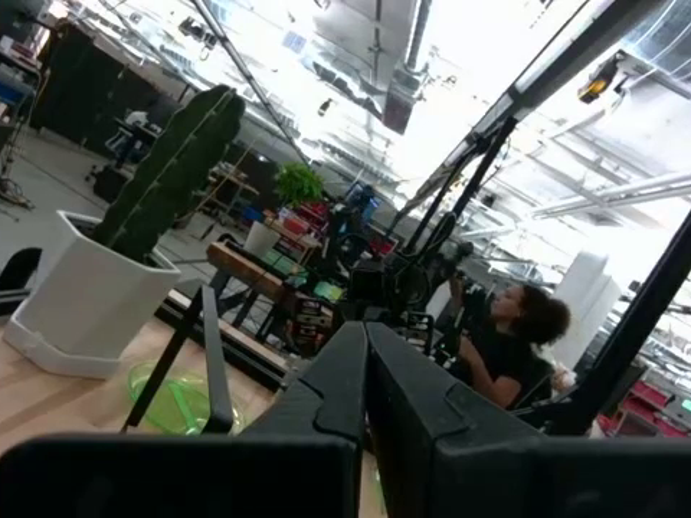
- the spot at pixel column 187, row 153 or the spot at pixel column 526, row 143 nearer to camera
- The spot at pixel column 187, row 153 is the nearer one.
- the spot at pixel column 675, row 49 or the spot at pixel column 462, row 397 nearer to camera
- The spot at pixel column 462, row 397 is the nearer one.
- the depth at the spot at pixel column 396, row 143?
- Approximately 4.79 m.
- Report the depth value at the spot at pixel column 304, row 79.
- Estimated at 4.66 m.
